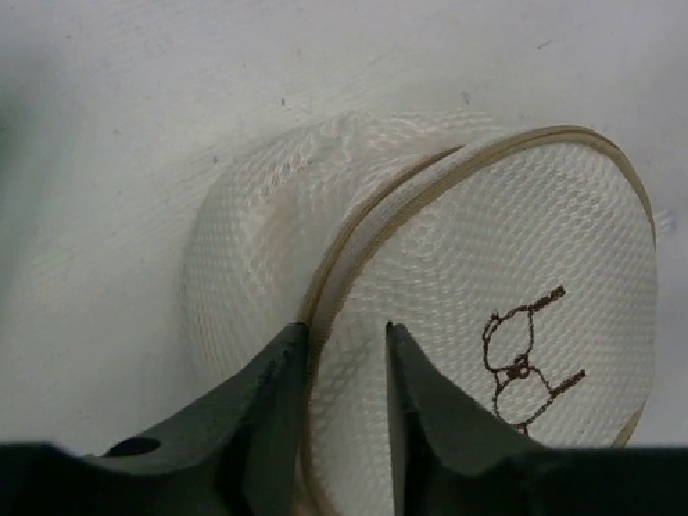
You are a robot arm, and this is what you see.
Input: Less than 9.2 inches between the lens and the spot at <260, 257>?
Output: yes
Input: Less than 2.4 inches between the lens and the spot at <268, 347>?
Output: no
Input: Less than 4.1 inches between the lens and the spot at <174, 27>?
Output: no
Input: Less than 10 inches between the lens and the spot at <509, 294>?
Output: yes
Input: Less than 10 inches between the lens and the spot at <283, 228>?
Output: yes
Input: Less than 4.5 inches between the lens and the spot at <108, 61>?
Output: no
